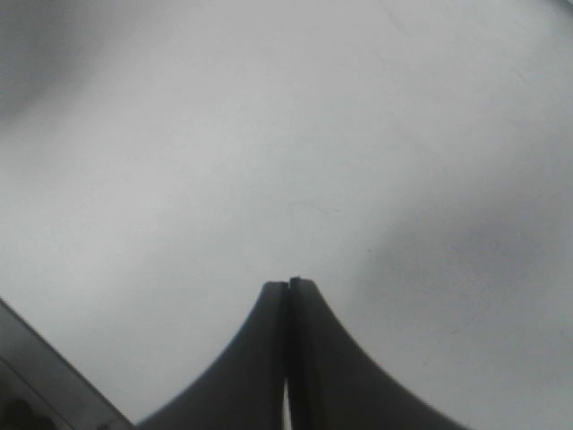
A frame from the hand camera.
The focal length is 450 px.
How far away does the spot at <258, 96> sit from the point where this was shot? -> Looks like 9.4 inches.
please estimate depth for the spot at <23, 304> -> Approximately 10.4 inches.
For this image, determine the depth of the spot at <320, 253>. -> I'd say 9.4 inches.
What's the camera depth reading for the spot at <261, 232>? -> Depth: 9.5 inches.
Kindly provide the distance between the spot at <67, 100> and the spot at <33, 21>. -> Approximately 1.9 inches.
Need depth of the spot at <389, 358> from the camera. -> Estimated at 9.3 inches.
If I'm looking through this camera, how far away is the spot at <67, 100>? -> 10.0 inches.
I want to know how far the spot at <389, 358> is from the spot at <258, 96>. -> Roughly 6.1 inches in a straight line.
